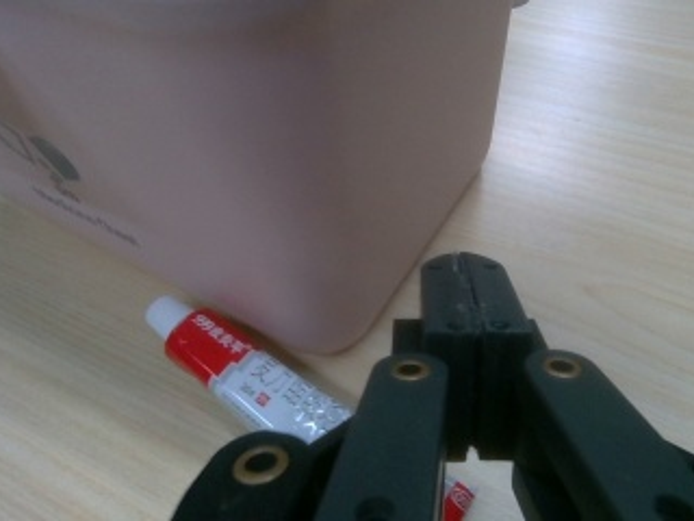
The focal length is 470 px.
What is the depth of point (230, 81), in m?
0.07
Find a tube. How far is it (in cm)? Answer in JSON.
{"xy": [250, 376], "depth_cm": 14.9}
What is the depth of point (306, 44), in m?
0.08
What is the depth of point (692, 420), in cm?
15.8
